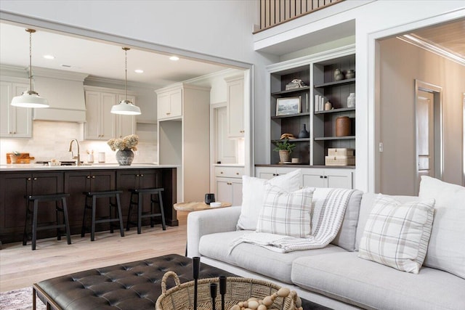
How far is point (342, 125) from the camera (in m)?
4.883
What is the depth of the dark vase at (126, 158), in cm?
584.0
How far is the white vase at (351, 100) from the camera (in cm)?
475.8
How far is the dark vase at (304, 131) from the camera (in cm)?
544.9
